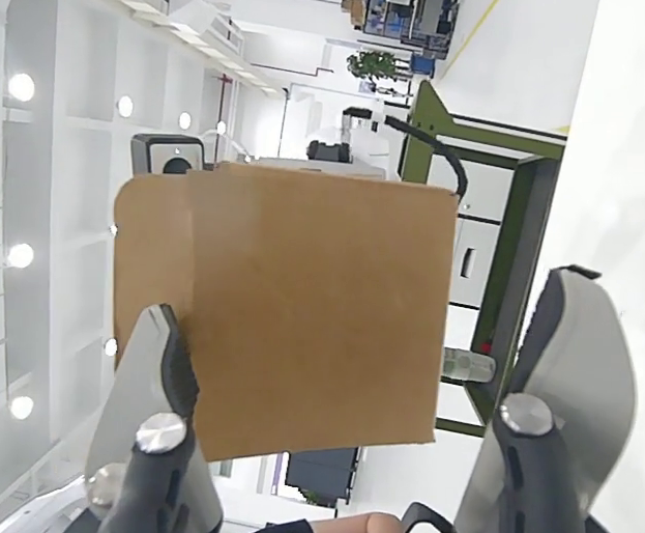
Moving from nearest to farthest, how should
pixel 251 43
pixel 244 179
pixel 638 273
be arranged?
pixel 244 179, pixel 638 273, pixel 251 43

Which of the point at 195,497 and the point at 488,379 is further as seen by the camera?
the point at 488,379

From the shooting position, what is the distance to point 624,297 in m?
0.407

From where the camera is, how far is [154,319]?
0.401ft

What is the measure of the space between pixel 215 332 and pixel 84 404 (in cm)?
589.3

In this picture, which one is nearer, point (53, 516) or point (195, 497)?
point (195, 497)

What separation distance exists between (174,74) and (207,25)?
111.8 cm

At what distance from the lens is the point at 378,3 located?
4.684 m

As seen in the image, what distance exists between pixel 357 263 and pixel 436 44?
5.322 meters

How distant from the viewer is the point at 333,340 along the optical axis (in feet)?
0.496

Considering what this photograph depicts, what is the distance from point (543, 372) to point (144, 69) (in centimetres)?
602.2

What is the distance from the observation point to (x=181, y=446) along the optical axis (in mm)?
84

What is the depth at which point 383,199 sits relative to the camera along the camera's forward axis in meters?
0.145

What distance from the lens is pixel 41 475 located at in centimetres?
485.2

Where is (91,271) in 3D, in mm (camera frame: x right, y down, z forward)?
(-2326, 26, 5160)

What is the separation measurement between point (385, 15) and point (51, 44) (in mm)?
2947

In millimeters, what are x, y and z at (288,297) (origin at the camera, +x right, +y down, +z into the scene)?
(-10, 8, 149)

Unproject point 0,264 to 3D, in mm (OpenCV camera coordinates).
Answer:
(-2744, -27, 4379)

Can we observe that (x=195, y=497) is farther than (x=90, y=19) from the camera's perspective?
No

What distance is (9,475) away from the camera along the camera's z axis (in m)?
4.631

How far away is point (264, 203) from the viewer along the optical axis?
0.144m

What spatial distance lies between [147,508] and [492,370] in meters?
1.208

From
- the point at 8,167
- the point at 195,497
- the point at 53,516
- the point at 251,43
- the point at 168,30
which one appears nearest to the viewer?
the point at 195,497
